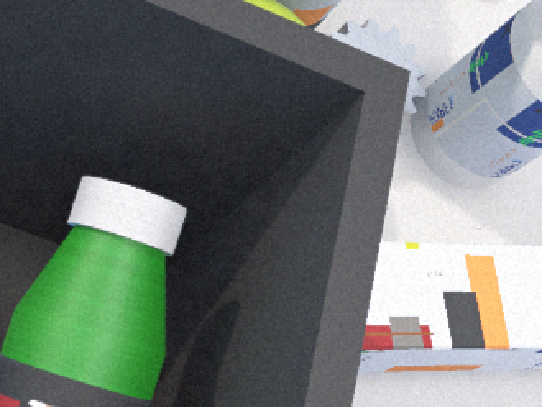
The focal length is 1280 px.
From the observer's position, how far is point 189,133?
1.228ft

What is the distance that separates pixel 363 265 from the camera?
317mm

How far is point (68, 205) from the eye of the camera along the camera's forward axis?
1.429ft

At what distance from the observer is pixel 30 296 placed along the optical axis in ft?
1.095

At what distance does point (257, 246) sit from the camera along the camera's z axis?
1.232 ft

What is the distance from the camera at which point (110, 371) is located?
324 mm

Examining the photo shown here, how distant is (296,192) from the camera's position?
0.359 metres

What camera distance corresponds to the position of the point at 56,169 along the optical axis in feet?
1.354

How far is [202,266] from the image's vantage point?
424 millimetres
